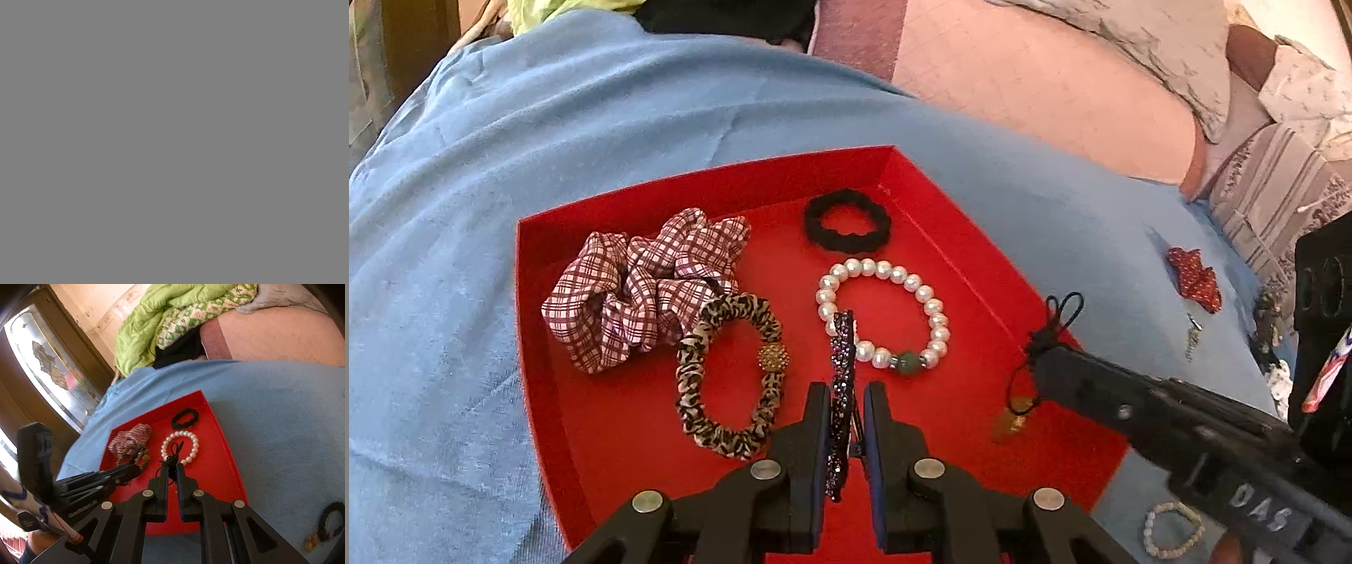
**From the spot at pixel x=171, y=390, how far is the spot at pixel x=174, y=517 in mm?**
325

**From the spot at pixel x=81, y=338, how far is the spot at pixel x=222, y=400 in mm?**
1215

**From the spot at pixel x=141, y=384, how far is the spot at pixel x=254, y=337 in mm?**
438

**Give me the depth of the spot at pixel x=227, y=505. (in mm)**
67

**Depth to the spot at pixel x=174, y=517, please. (in mm)**
148

**Which one's further back, the spot at pixel x=171, y=390 or the spot at pixel x=81, y=338?**
spot at pixel x=81, y=338

